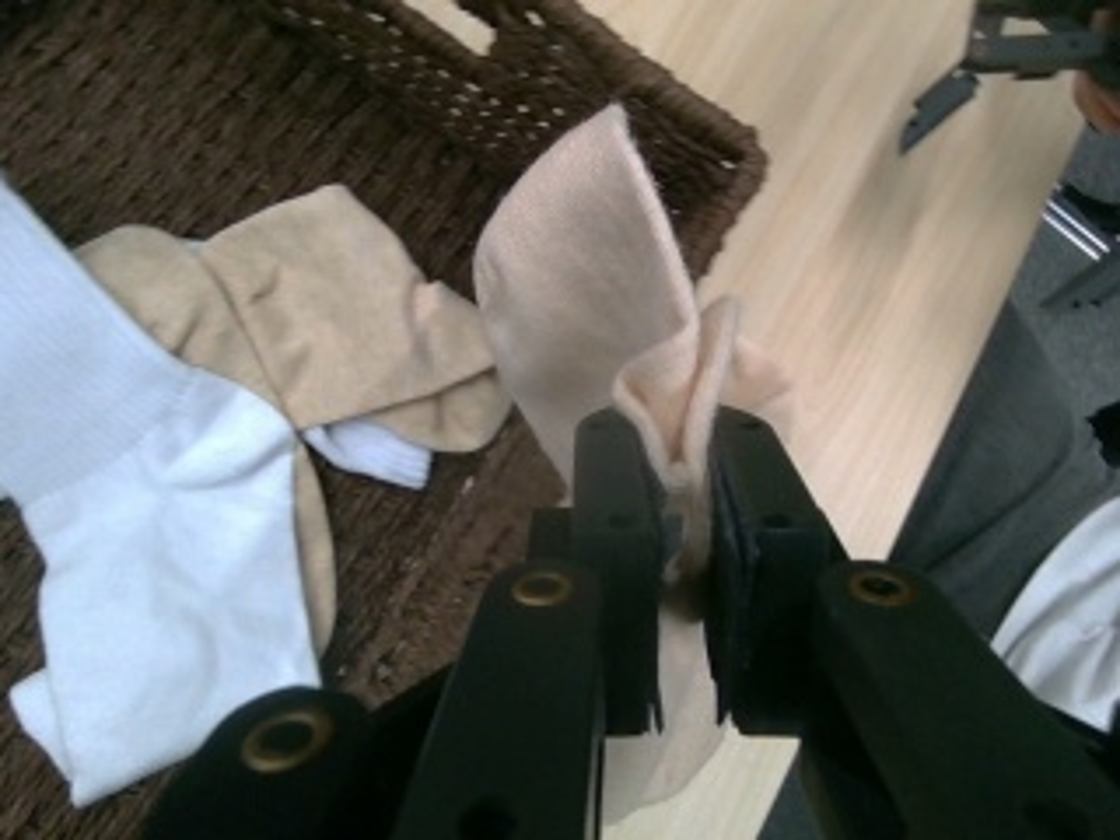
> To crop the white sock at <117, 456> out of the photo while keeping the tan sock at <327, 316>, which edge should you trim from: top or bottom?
bottom
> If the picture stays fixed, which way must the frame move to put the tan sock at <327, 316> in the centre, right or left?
left
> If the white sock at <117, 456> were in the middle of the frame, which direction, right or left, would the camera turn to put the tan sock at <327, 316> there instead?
right
